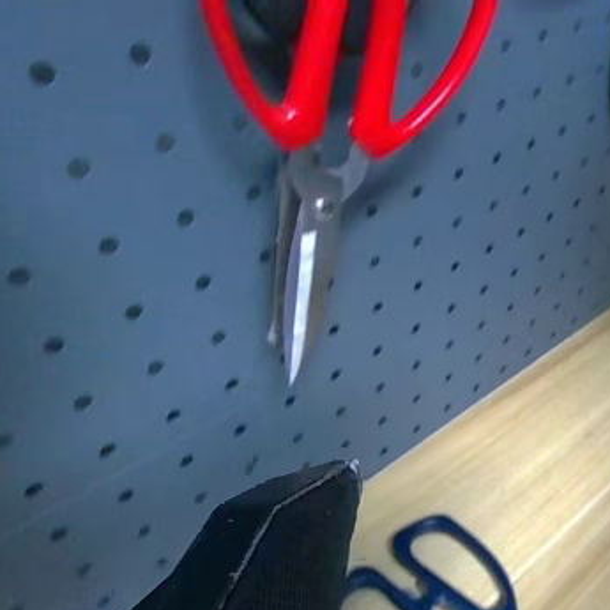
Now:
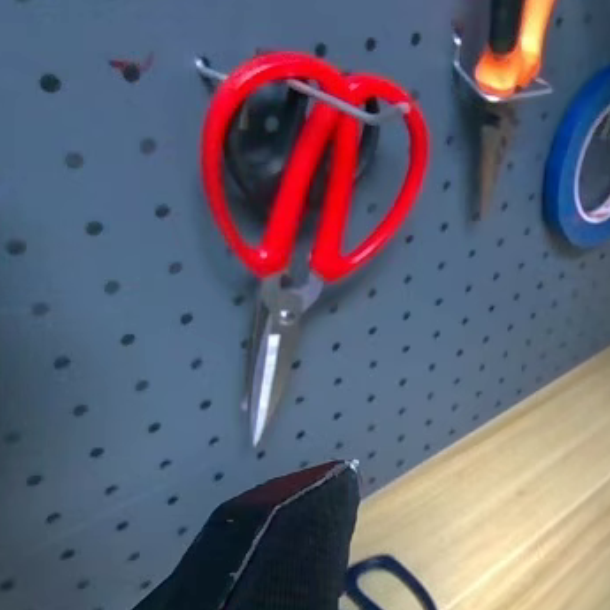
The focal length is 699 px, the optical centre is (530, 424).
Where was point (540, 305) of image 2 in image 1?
[601, 214]
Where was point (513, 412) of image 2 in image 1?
[569, 345]
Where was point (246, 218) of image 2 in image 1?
[262, 73]
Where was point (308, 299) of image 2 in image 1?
[350, 183]
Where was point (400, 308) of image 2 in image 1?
[449, 213]
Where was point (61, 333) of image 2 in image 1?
[14, 234]
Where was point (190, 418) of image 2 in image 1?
[200, 354]
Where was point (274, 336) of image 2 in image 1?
[309, 236]
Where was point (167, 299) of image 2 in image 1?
[157, 189]
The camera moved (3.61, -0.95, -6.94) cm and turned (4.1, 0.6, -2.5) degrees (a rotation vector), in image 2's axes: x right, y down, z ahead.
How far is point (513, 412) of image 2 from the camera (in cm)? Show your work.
Same point in image 1: (569, 345)
Lens distortion: small
Corrected for the turn = (569, 345) rotated by (-4.1, -0.6, 2.5) degrees = (564, 397)
Disparity in x = 564 - 513 = 51 px
Pixels from centre = 564 - 530 = 34 px
Depth = (focal length * move right - pixels from centre * move ahead) / disparity = (699 * 3.61 - 34 * (-6.94)) / 51 = (2523.39 - (-235.96)) / 51 = 2759.35 / 51 = 54.1 cm
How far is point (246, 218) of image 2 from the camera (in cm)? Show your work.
Same point in image 1: (262, 73)
Lens distortion: too large to triangulate
Depth by eye ≈ 27.4 cm
